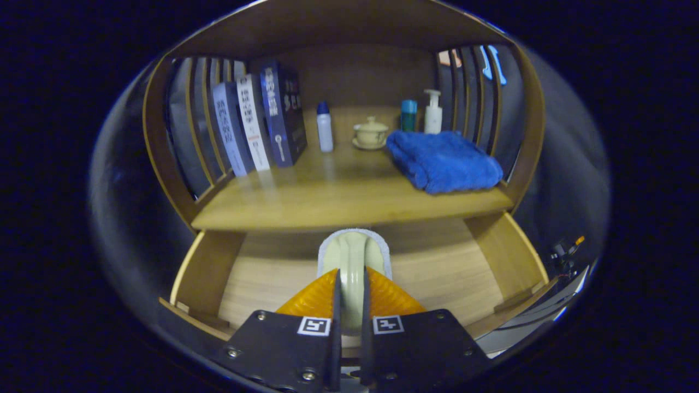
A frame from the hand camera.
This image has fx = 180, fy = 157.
Q1. Seen from the camera, which is farther off, the point at (318, 221) or the point at (394, 82)? Tell me briefly.
A1. I'd go with the point at (394, 82).

Q2. Is it the point at (266, 226) or the point at (239, 109) that's closer to the camera? Tell me briefly.
A2. The point at (266, 226) is nearer the lens.

Q3. How far away from the viewer does the point at (280, 276) sit? Answer in cm. Tell me briefly.
A3. Close to 26.5 centimetres.

Q4. How far back from the lens is the point at (230, 244)? Answer in cm. Tell me briefly.
A4. The camera is 27.6 centimetres from the point at (230, 244).

Q5. i need the depth for the point at (369, 178)
Answer in cm. Tell me briefly.
A5. It's about 29.3 centimetres away.

